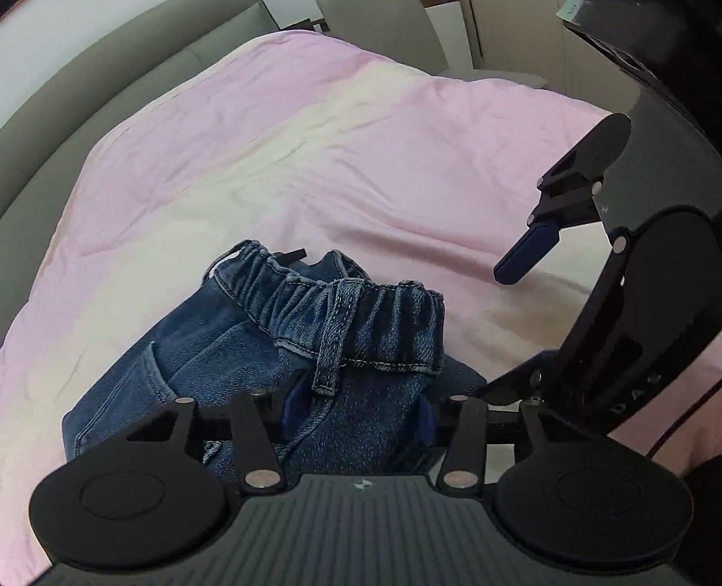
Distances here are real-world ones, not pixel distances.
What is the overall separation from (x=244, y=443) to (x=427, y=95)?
1.605ft

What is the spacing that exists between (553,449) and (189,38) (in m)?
1.217

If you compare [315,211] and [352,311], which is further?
[315,211]

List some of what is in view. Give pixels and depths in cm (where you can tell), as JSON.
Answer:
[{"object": "elastic waistband", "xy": [361, 315], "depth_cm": 14.8}, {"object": "grey padded headboard", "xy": [90, 90]}, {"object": "grey chair", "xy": [384, 27], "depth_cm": 84.5}]

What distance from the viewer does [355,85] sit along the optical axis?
50.4 cm

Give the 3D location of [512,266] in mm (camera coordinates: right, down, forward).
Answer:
(86, -17, 188)

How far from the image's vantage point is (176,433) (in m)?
0.068

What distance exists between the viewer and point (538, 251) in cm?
17.2

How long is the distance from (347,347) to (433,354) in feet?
0.129

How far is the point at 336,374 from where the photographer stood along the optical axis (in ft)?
0.461

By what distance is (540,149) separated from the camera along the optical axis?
30.7 cm

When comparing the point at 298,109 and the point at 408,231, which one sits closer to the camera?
the point at 408,231

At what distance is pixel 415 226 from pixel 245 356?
0.180 meters

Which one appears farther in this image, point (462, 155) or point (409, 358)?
point (462, 155)

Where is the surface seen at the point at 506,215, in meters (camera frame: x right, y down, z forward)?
(0.118, -0.068, 0.263)

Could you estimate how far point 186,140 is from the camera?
20.82 inches

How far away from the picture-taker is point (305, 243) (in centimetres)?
31.6

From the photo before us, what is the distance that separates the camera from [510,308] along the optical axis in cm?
21.3
